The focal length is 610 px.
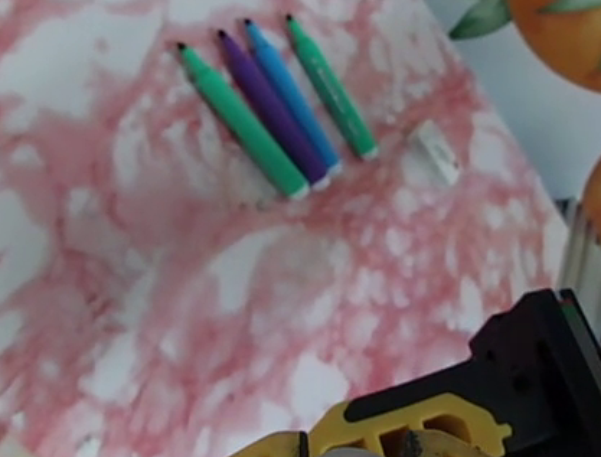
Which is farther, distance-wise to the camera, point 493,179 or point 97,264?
point 493,179

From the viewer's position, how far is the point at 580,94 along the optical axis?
0.639m

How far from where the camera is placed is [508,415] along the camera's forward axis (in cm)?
13.3

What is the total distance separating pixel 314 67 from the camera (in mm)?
437

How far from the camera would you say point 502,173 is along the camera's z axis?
0.603 m

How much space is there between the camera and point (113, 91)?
32.3 centimetres

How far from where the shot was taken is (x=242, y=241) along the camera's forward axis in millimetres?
356

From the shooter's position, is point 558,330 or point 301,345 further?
point 301,345

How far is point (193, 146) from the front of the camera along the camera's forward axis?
0.351 metres

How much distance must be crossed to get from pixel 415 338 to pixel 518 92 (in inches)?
15.03

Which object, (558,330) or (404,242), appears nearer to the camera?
(558,330)

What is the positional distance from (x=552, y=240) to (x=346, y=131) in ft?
1.069

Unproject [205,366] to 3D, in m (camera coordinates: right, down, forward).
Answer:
(-0.051, 0.073, 0.314)

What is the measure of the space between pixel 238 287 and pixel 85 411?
118 millimetres

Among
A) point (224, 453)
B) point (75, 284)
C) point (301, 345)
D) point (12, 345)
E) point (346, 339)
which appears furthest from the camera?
point (346, 339)

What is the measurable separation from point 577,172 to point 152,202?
0.565 metres

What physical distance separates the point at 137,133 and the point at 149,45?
0.060 metres

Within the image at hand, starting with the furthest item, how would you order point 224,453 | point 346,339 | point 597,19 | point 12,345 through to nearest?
1. point 597,19
2. point 346,339
3. point 224,453
4. point 12,345

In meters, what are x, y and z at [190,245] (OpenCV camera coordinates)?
(-0.060, 0.010, 0.332)

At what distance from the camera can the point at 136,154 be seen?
32.3 cm

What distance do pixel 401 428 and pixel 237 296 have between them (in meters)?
0.214

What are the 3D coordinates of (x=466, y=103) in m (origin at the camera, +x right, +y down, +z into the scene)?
(0.168, -0.126, 0.599)

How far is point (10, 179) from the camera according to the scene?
269mm
